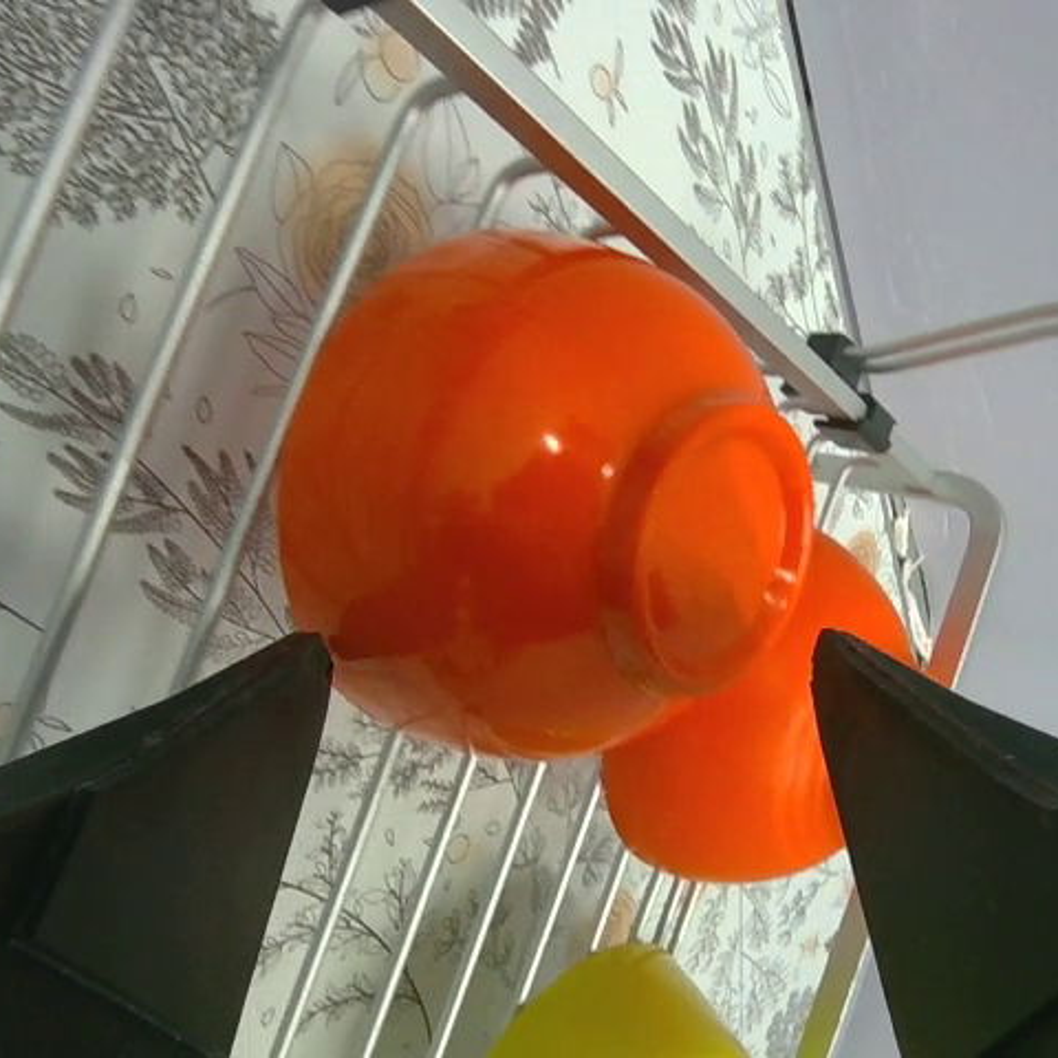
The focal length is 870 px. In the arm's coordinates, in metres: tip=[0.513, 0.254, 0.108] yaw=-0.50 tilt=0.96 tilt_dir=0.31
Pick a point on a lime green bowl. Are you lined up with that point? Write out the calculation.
Lime green bowl: at (609, 1012)
Where the gripper would land if lowered straight down: (568, 650)
Offset right in the image ≈ 0.043 m
Offset up in the image ≈ -0.121 m
Image right, in the arm's axes = (cos(yaw), sin(yaw)) = (cos(-0.50), sin(-0.50)) = (0.878, -0.479)
Image up, in the arm's axes = (-sin(yaw), cos(yaw)) = (0.479, 0.878)
Move = offset right × image right + offset up × image up = 0.043 × (0.878, -0.479) + (-0.121) × (0.479, 0.878) = (-0.020, -0.127) m
Goal = tip + move = (0.513, 0.254) + (-0.020, -0.127) = (0.493, 0.127) m
Distance to move = √((-0.020)² + (-0.127)²) = 0.129 m
Lined up (within 0.02 m)? 0.129 ≥ 0.02, so no
